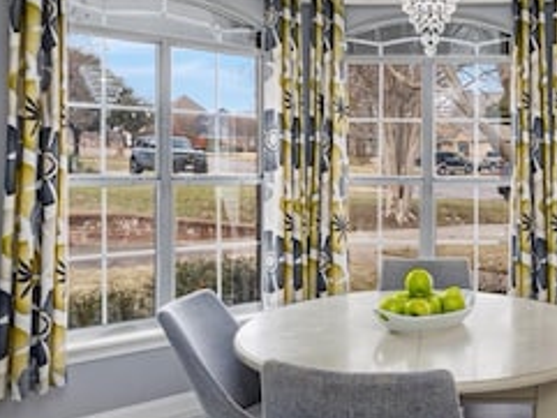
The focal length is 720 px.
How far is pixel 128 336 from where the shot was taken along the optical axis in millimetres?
3826

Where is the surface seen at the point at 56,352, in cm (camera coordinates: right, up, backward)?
(-94, -62, -349)

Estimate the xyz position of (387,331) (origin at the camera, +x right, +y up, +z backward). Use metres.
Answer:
(0.36, -0.40, -2.37)

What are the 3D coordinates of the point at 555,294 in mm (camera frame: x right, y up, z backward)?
(1505, -470, -3738)

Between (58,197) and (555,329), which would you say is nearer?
(555,329)

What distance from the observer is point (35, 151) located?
11.1 feet

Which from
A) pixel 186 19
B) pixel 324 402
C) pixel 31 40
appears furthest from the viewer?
pixel 186 19

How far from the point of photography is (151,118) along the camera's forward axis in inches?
155

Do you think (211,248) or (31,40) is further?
(211,248)

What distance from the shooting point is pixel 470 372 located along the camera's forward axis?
1856 mm

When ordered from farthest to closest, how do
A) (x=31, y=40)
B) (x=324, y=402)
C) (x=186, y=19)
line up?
(x=186, y=19), (x=31, y=40), (x=324, y=402)

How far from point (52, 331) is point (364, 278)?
1.75m

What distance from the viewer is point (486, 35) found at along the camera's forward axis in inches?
161

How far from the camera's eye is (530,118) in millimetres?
3784

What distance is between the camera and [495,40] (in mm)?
4052

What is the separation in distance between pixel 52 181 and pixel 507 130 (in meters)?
2.41

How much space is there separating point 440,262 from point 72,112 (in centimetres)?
189

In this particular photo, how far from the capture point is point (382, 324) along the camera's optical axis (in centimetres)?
246

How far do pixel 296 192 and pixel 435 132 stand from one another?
915mm

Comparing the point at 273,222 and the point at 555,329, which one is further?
the point at 273,222

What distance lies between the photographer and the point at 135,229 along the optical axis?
3925 millimetres

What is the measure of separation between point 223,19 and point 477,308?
2258 mm

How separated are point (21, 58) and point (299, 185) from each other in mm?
1491
